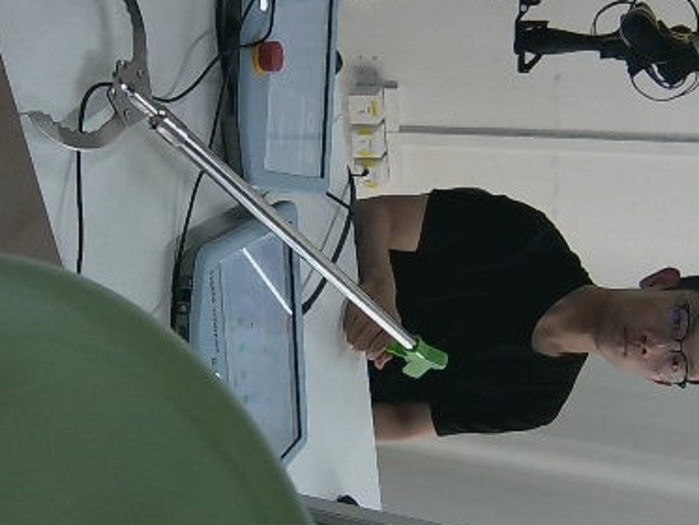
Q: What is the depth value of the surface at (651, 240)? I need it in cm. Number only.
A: 240.3
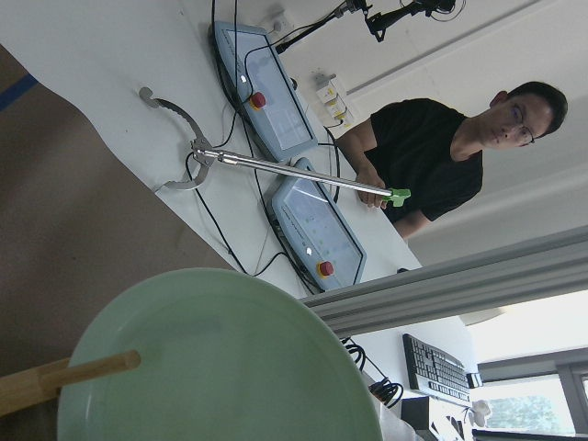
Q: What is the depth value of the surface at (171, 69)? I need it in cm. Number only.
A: 70.7
